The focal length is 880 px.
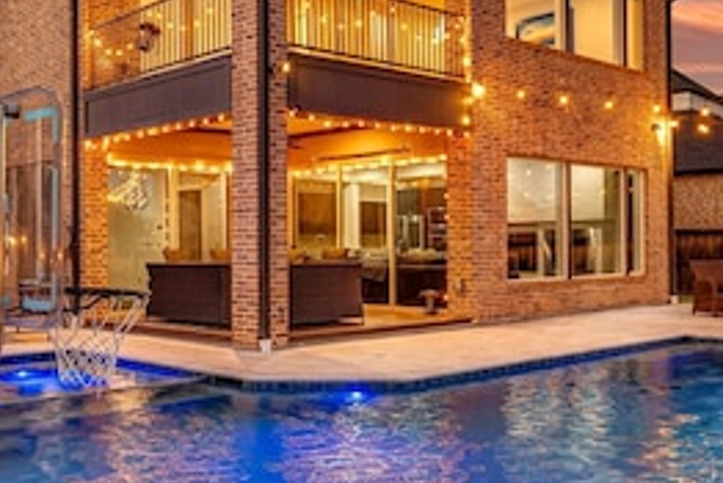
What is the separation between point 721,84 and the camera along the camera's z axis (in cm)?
3417

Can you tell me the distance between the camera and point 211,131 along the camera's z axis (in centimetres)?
1401

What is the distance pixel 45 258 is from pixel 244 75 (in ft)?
24.2

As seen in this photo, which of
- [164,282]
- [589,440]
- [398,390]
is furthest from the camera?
[164,282]

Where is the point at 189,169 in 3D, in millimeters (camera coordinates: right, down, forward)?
(-2970, -1222, 14958)

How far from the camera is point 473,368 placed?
9232 millimetres

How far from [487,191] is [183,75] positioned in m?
4.82

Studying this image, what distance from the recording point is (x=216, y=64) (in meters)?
11.0

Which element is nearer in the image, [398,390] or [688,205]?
[398,390]

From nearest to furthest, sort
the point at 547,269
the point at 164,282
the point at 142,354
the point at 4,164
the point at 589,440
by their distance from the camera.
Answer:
the point at 4,164, the point at 589,440, the point at 142,354, the point at 164,282, the point at 547,269

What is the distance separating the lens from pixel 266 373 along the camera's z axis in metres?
8.73

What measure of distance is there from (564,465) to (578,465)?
0.10 m

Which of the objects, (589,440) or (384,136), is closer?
(589,440)

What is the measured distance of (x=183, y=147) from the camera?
46.4ft

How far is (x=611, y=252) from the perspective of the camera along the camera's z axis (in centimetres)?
1632

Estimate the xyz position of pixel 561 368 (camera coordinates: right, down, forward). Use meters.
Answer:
(2.24, 1.44, 10.18)

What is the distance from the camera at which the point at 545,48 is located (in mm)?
14596

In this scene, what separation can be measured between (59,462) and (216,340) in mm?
5211

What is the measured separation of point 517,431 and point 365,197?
9133 mm

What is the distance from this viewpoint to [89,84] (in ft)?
42.5

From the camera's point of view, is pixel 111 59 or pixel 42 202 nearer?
pixel 42 202

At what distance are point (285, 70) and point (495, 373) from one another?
4.31 m

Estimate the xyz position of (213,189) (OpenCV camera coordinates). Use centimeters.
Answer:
(-261, -92, 1538)
